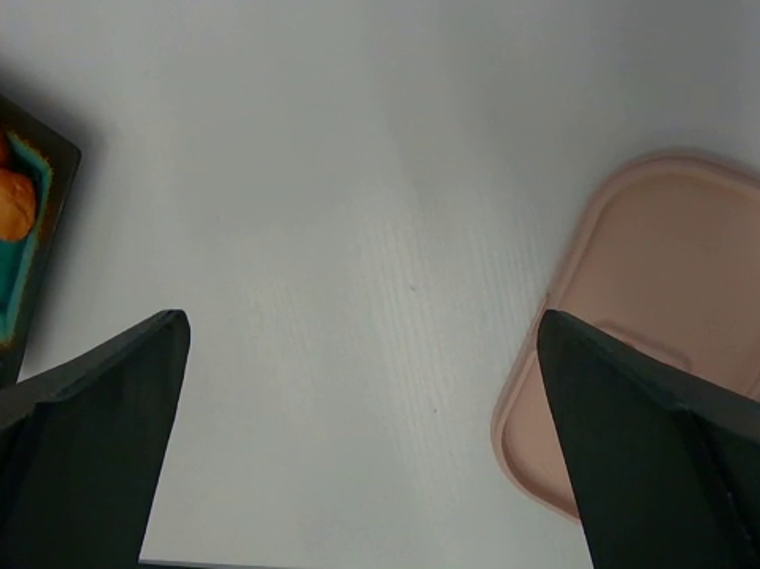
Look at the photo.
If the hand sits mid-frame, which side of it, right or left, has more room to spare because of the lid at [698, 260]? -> left
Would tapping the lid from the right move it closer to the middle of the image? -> yes
